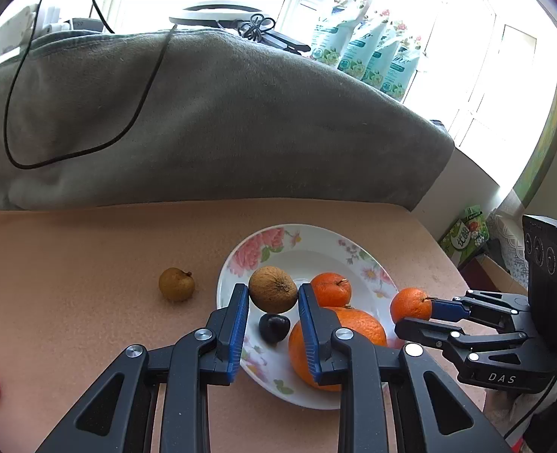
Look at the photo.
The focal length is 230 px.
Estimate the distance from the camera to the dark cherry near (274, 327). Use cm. 16.4 centimetres
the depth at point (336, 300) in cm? 18.2 centimetres
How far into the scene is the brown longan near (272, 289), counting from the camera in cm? 11.4 centimetres
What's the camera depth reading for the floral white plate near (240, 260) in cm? 19.3 centimetres
